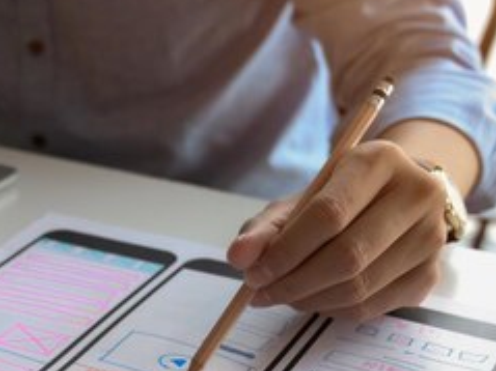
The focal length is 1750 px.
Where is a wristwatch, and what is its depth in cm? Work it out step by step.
Location: (451, 202)
Edge pixels: (432, 162), (461, 237)
Size in the image = sqrt((461 - 432)^2 + (237 - 162)^2) = 80 px
True size ≈ 3.8 cm
Depth = focal length * true size / size in the image = 1750 * 3.8 / 80 = 83.1 cm
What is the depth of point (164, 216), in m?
0.946
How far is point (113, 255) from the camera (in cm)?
90.0
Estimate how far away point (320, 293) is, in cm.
80.3
